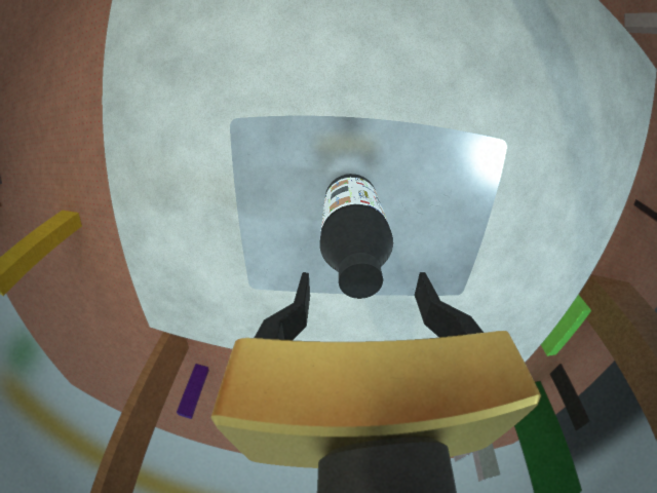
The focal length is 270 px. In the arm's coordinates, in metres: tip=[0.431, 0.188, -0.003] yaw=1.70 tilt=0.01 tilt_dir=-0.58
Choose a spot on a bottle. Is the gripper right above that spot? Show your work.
Bottle: at (355, 235)
Going straight down, the gripper lands at: (363, 277)
Offset right in the image ≈ -0.005 m
Offset up in the image ≈ 0.016 m
Image right, in the arm's axes = (cos(yaw), sin(yaw)) = (cos(1.70), sin(1.70)) = (-0.129, 0.992)
Image up, in the arm's axes = (-sin(yaw), cos(yaw)) = (-0.992, -0.129)
Move = offset right × image right + offset up × image up = -0.005 × (-0.129, 0.992) + 0.016 × (-0.992, -0.129) = (-0.015, -0.007) m
Goal = tip + move = (0.431, 0.188) + (-0.015, -0.007) = (0.416, 0.181) m
Distance to move = √((-0.015)² + (-0.007)²) = 0.017 m
Lined up (within 0.02 m)? 0.017 < 0.02, so yes
